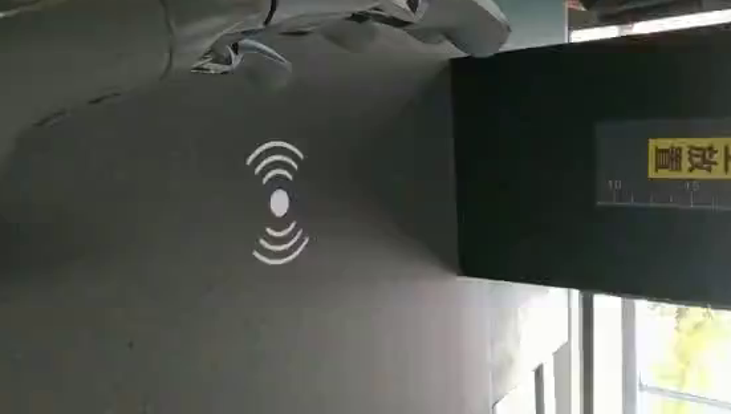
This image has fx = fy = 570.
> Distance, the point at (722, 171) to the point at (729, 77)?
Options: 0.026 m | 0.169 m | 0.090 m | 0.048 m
0.048 m
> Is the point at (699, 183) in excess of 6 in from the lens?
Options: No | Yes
Yes
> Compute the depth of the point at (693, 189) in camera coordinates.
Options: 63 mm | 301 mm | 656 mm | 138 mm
301 mm
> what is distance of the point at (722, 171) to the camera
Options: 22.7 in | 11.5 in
11.5 in
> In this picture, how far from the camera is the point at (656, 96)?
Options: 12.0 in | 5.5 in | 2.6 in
12.0 in
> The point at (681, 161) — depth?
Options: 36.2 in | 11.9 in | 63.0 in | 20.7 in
11.9 in
